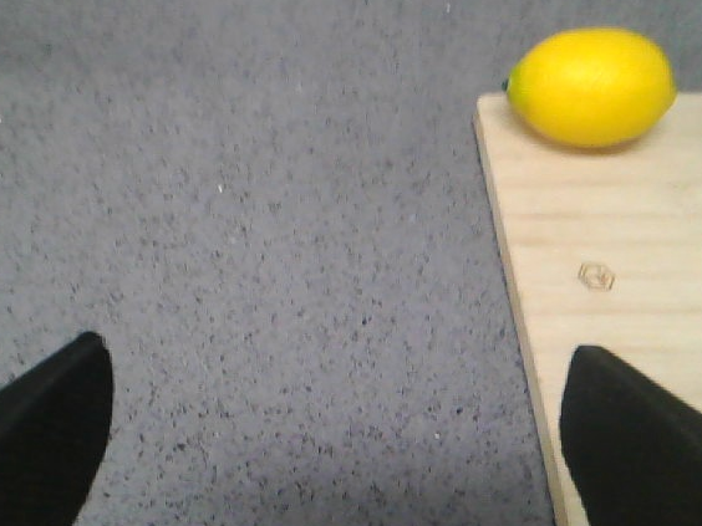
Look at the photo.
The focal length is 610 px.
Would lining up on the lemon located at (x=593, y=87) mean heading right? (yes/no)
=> yes
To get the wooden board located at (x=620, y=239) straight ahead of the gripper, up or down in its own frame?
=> Move down.
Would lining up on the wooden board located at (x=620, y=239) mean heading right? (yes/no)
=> yes
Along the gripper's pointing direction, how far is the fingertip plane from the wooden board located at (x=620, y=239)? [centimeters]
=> 19.8 cm.
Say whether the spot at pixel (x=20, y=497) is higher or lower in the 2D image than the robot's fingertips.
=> The spot at pixel (x=20, y=497) is lower in the 2D image.
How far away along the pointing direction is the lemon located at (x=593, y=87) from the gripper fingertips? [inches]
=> Looks like 8.8 in.
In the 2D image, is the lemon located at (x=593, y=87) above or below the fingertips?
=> In the 2D image, the lemon located at (x=593, y=87) is above the fingertips.
